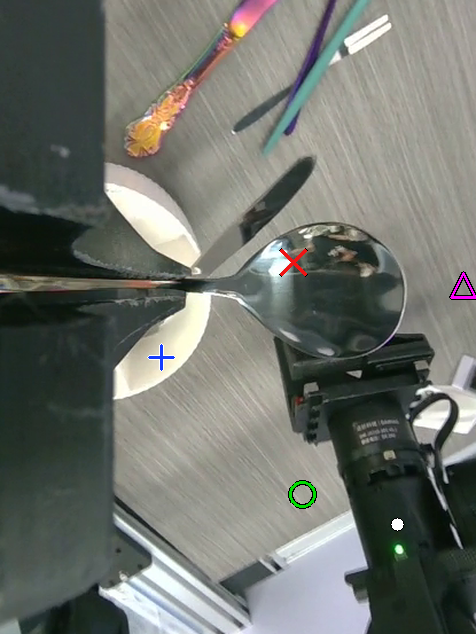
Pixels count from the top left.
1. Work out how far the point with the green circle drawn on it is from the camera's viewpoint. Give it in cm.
53.9 centimeters.
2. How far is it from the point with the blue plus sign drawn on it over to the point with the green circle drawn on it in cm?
31.9 centimeters.
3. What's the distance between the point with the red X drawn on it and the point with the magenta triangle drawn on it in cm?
37.5 centimeters.
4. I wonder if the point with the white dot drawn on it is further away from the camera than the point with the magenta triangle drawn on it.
No.
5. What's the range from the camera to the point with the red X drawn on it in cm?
12.7 centimeters.
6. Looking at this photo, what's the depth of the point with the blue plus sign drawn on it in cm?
31.1 centimeters.
